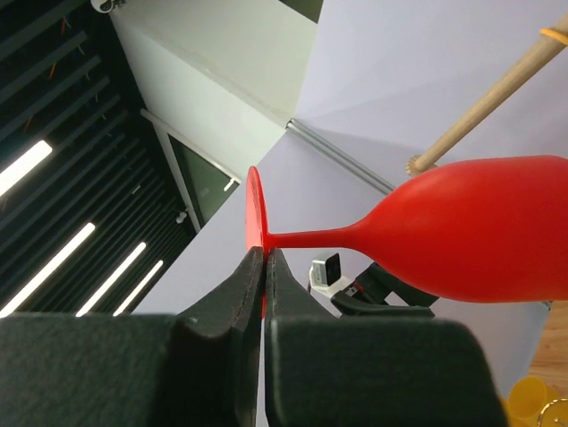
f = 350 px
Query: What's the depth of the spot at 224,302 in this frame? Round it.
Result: ~3 inches
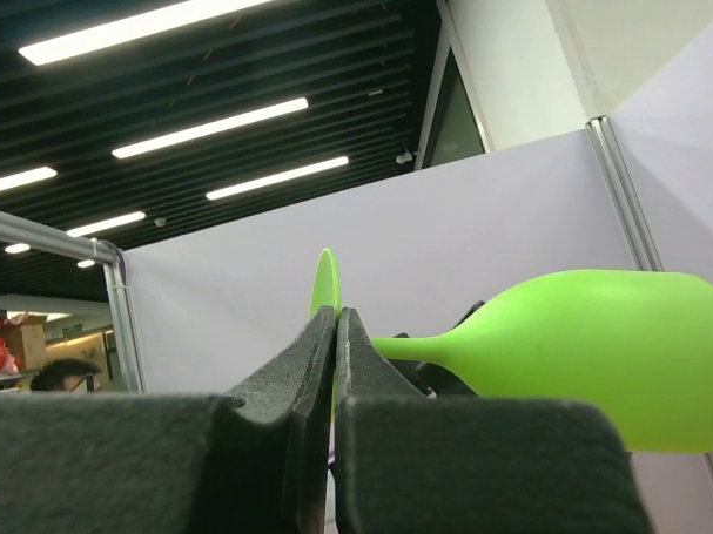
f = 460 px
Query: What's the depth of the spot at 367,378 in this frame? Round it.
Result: ~3 inches
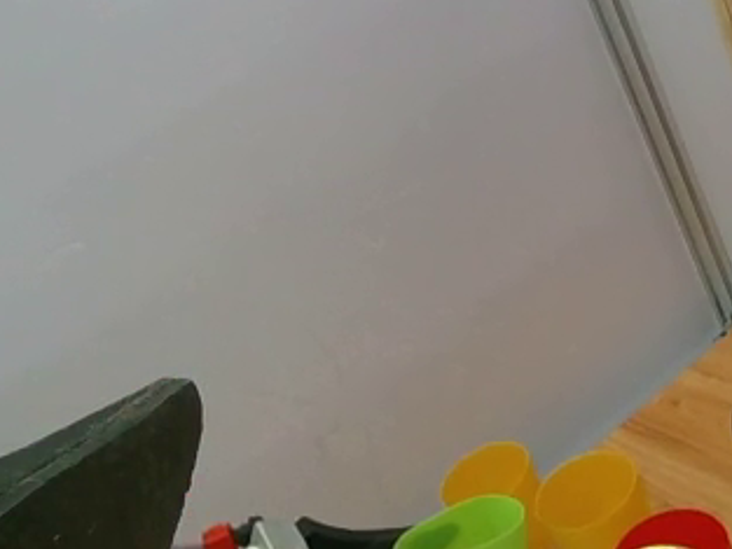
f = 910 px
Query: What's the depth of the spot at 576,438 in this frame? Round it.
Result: ~42 inches
